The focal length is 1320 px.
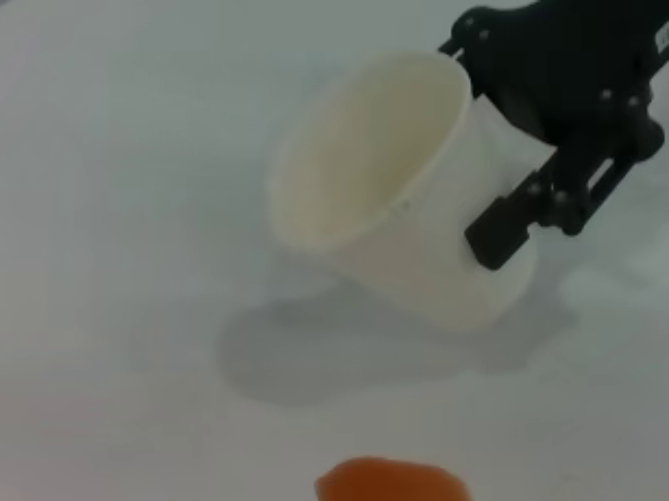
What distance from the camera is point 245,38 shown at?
754mm

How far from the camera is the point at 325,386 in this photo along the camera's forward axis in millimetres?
465

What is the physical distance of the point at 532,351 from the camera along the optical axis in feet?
1.59

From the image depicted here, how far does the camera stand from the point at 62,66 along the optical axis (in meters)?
0.71

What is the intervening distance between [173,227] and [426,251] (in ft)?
0.55

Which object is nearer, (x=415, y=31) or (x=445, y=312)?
(x=445, y=312)

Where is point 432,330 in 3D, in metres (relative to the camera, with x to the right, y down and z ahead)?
(0.037, 0.030, 0.498)

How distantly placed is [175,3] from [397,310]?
14.19 inches

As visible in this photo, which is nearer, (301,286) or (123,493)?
(123,493)

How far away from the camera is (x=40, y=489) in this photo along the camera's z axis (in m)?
0.42

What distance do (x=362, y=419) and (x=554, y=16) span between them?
5.89 inches

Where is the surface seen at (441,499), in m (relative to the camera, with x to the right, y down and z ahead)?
(0.033, 0.077, 0.416)

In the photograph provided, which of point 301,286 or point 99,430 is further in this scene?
point 301,286

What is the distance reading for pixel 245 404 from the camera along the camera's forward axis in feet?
1.49

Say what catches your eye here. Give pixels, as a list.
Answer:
- cup [391,186]

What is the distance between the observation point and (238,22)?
77.5 cm

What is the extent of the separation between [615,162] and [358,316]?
0.12m

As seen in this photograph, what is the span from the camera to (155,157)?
0.62m
